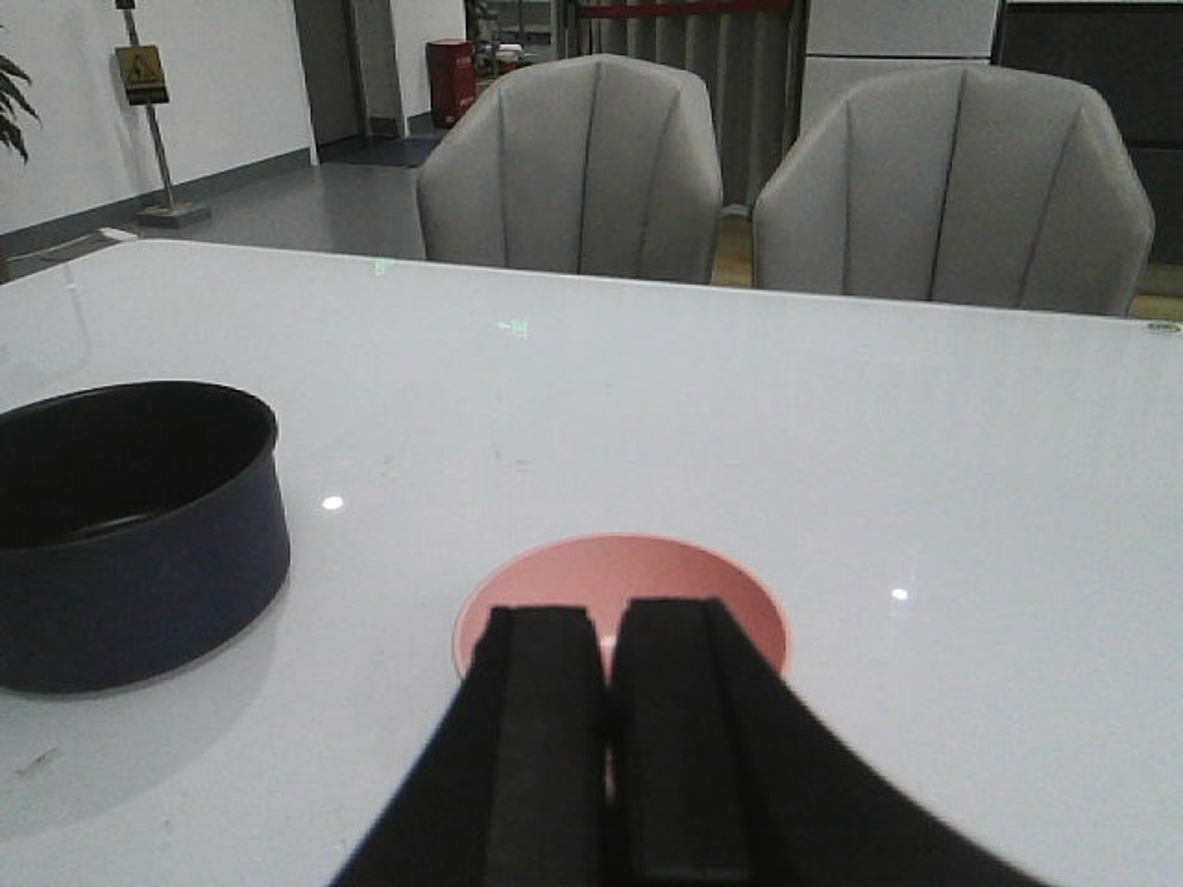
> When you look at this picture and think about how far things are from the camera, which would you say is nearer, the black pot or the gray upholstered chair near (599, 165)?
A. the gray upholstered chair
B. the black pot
B
